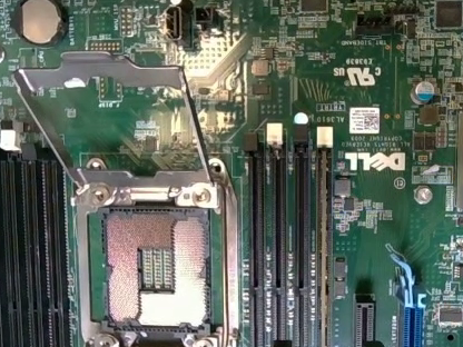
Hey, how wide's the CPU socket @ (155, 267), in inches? ~1.9 in
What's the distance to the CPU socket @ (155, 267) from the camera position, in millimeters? ~204 mm
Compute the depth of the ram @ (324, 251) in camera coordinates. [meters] ~0.198 m
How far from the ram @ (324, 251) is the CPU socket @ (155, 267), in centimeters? ~7.9 cm
